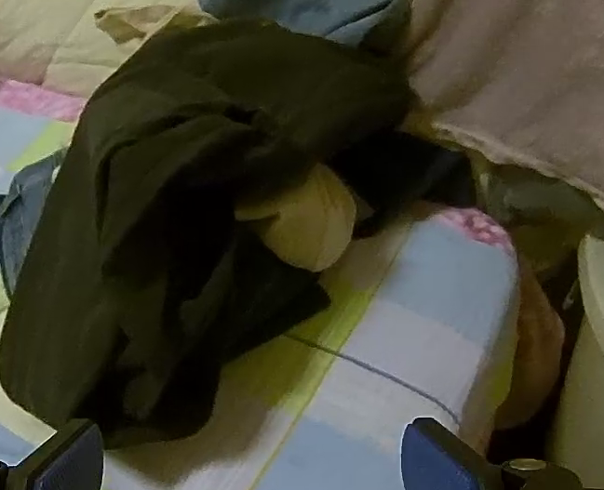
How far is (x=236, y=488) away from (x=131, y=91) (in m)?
0.349

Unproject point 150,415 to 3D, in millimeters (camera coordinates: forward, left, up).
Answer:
(468, 104, -117)

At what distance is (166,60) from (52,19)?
12.84 inches

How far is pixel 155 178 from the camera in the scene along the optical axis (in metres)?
0.442

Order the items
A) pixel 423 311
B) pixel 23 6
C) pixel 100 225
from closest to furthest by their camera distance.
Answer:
pixel 100 225 → pixel 423 311 → pixel 23 6

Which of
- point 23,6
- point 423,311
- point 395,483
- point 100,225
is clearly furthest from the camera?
point 23,6

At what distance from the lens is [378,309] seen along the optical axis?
0.633 meters

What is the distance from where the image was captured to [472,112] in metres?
0.663

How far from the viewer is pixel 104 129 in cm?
56.0

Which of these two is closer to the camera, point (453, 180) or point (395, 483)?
point (395, 483)

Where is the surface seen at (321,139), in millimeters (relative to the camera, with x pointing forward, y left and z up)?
(564, -16, 84)

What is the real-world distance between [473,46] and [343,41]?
122mm

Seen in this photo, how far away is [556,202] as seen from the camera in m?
0.659

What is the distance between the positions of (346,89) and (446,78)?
0.111 meters

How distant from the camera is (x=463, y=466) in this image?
10.7 centimetres

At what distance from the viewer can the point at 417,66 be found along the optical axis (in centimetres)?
66.7

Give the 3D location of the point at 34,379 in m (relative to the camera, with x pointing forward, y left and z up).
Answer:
(0.522, 0.210, -0.106)

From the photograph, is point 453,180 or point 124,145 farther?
point 453,180

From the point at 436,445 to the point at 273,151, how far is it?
1.316ft

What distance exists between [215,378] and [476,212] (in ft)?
1.154

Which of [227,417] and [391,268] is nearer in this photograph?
[227,417]

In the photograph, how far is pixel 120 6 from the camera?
2.546 ft

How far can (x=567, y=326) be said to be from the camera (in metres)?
0.846
